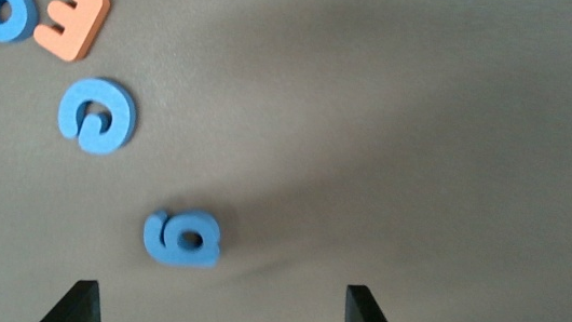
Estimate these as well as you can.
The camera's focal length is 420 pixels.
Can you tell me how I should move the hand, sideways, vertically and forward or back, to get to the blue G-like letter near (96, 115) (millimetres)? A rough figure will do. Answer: left 52 mm; up 74 mm; forward 11 mm
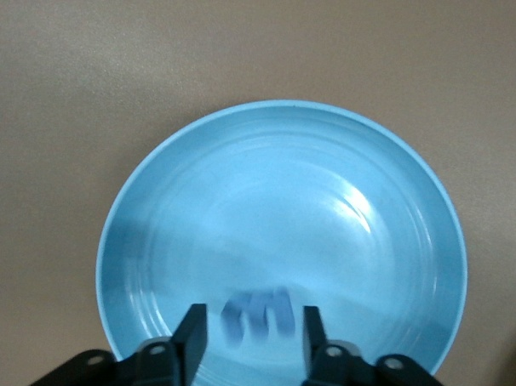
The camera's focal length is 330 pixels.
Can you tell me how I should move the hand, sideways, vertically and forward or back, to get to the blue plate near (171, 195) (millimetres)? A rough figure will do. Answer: left 45 mm; up 67 mm; forward 17 mm
